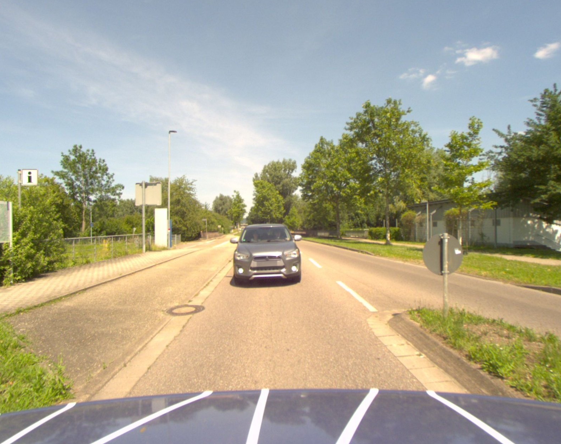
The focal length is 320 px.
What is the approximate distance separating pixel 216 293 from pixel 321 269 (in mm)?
4790

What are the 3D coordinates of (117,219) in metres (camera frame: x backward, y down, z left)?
(-54.27, -0.36, 28.43)

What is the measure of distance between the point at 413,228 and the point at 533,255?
15.5m

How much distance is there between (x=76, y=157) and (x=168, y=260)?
134 ft

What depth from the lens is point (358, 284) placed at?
873cm

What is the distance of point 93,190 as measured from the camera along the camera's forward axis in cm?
4361

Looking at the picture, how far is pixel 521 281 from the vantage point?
30.4ft

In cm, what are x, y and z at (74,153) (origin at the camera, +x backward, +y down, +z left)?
(-4369, -950, 2886)

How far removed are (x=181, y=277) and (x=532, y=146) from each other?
73.3 ft

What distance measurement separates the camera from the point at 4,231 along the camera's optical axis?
747 cm

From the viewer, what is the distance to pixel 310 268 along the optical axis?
11854mm

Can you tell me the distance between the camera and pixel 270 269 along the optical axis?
7906 mm

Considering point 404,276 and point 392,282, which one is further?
point 404,276

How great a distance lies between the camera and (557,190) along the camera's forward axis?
18702 millimetres

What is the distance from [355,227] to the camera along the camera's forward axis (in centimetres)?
6194

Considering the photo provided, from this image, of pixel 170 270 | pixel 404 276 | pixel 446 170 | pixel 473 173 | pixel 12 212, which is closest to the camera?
pixel 12 212

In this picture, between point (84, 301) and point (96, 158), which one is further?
point (96, 158)

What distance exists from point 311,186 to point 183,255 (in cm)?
2594

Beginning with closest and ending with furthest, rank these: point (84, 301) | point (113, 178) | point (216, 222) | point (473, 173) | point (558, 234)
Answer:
point (84, 301), point (473, 173), point (558, 234), point (113, 178), point (216, 222)

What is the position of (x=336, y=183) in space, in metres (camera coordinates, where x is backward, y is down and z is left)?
(-37.05, -4.37, -6.17)

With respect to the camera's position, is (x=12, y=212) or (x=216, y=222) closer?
(x=12, y=212)

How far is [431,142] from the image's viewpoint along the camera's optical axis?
24465 millimetres

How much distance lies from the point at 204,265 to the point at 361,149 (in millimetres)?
16651
